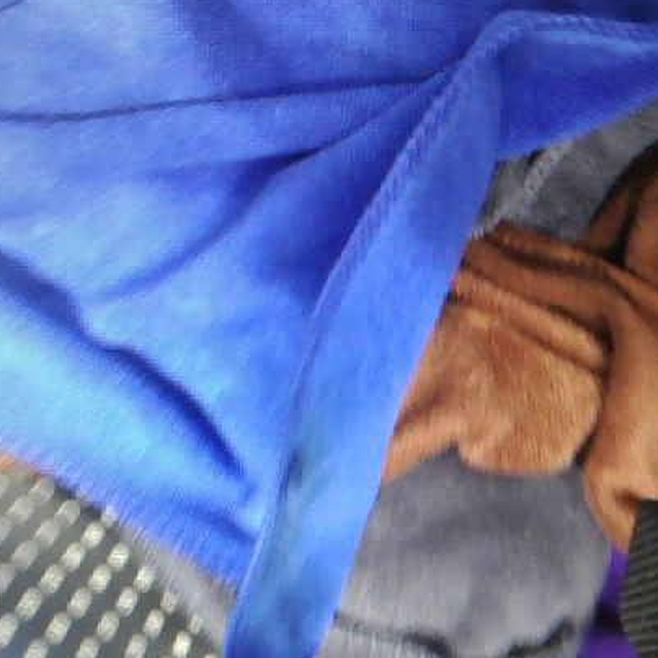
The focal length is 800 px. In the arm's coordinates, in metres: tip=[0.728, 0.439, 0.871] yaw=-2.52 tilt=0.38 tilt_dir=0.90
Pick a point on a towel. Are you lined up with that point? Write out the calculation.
Towel: pixel (118, 237)
Where the gripper would land: (430, 344)
Offset right in the picture: about -0.069 m
Offset up in the picture: about 0.022 m
Picture right, in the arm's axes = (cos(yaw), sin(yaw)) = (cos(-2.52), sin(-2.52)) = (-0.813, -0.582)
Picture up, in the arm's axes = (-sin(yaw), cos(yaw)) = (0.582, -0.813)
Move = offset right * picture right + offset up * picture up = -0.069 * (-0.813, -0.582) + 0.022 * (0.582, -0.813) = (0.069, 0.022) m
Goal = tip + move = (0.728, 0.439) + (0.069, 0.022) = (0.797, 0.461) m
Length of the move = sqrt(0.069^2 + 0.022^2) = 0.072 m
Lined up (within 0.02 m)? 0.072 >= 0.02, so no
